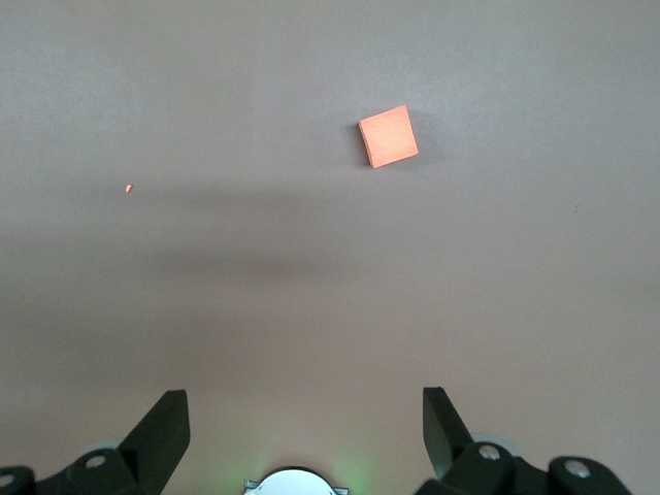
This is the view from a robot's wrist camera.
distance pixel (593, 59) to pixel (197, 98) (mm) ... 528
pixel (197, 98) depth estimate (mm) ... 547
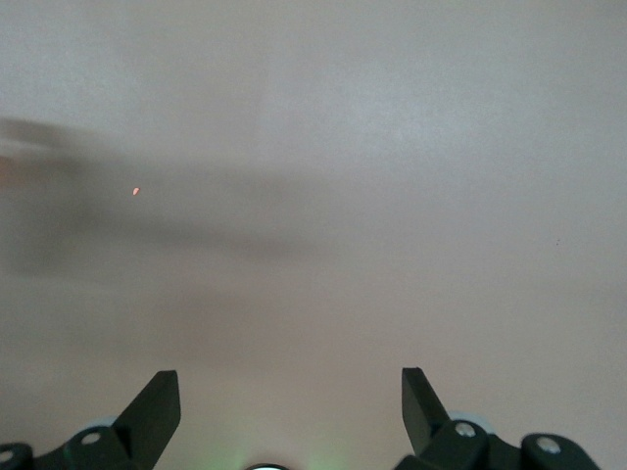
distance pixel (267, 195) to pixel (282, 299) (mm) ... 169
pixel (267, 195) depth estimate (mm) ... 574
